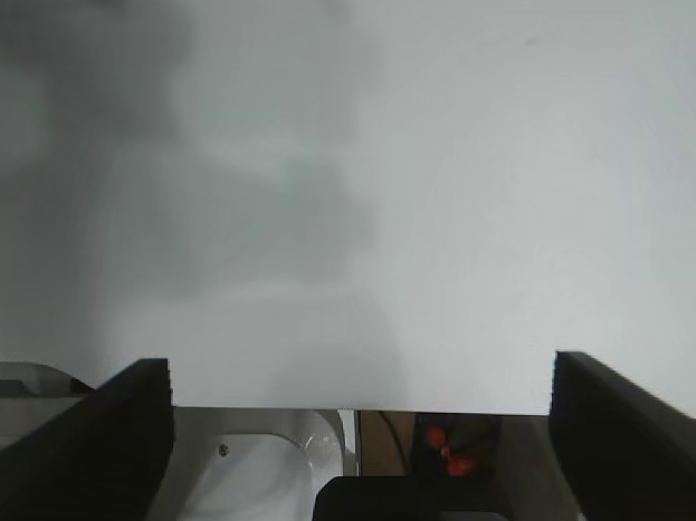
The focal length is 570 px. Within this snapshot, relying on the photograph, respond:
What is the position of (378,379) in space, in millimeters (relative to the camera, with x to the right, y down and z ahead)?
(15, 61, 292)

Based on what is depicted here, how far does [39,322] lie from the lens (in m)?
0.291

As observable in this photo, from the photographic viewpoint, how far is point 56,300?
0.949 ft

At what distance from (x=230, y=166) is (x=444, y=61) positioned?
11.2 cm

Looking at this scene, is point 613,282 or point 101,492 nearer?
point 101,492

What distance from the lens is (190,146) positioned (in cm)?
27.4

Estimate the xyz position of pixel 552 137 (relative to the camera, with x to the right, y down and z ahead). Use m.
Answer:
(0.096, -0.058, 0.269)

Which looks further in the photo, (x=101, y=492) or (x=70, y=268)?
(x=70, y=268)

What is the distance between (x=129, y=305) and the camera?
0.947 ft

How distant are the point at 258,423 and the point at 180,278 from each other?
18.5cm

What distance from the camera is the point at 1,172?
0.280 m

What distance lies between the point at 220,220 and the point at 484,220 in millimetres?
128

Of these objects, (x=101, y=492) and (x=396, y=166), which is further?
(x=396, y=166)

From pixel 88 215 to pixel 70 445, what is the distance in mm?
220

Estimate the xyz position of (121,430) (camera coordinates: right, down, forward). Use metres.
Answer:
(-0.038, 0.029, 0.099)

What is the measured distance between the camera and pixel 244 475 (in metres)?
0.433

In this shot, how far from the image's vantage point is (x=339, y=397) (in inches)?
11.60

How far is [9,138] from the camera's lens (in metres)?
0.279

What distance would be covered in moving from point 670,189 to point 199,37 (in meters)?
0.231

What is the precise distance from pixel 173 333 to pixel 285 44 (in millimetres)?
151

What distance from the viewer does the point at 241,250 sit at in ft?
0.926
